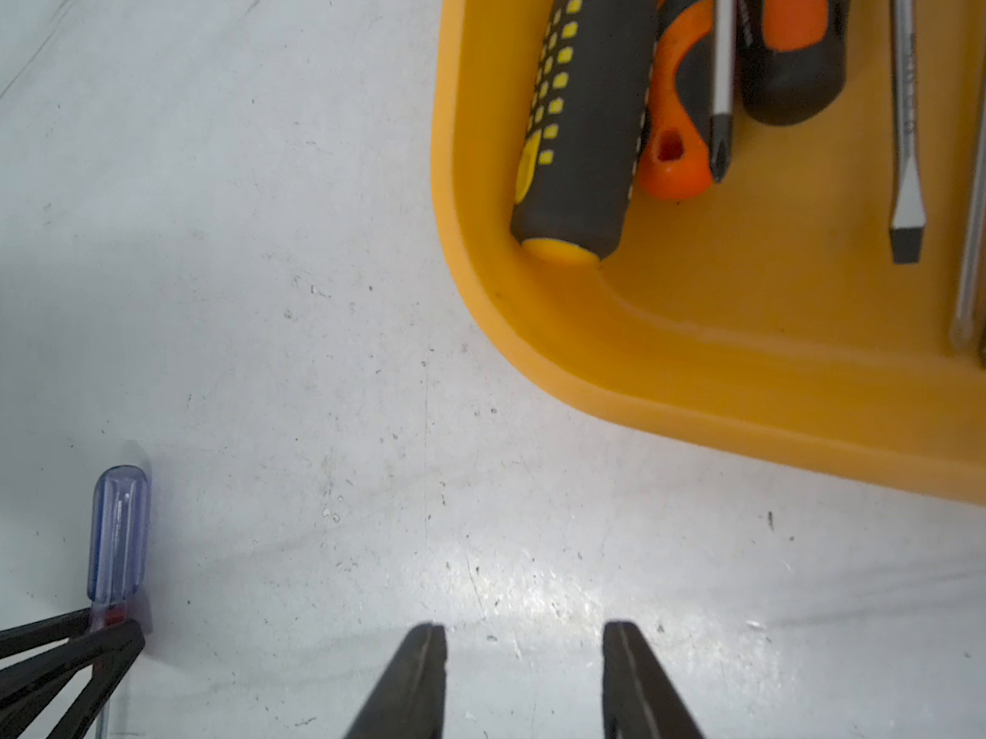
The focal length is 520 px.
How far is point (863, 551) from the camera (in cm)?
14.1
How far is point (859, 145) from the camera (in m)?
0.134
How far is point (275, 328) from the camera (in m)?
0.215
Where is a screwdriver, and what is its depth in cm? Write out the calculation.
Pixel: (586, 117)
Edges: (538, 65), (647, 86)
Span in the image = sqrt((647 - 538)^2 + (86 - 65)^2) = 111 px
True span ≈ 2.6 cm
Depth = focal length * true span / span in the image = 520 * 2.6 / 111 = 12.2 cm
